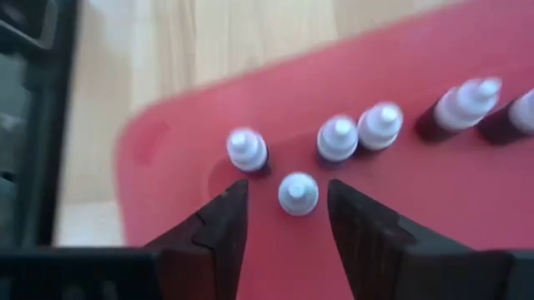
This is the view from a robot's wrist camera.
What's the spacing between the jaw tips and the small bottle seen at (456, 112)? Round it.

Approximately 8 cm.

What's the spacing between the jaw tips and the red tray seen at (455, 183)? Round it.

Approximately 9 cm.

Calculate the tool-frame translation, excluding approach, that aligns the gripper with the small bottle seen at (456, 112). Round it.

Right by 7 cm and up by 3 cm.

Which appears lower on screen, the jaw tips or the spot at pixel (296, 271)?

The spot at pixel (296, 271).

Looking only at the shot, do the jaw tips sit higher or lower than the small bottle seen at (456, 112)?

Lower.

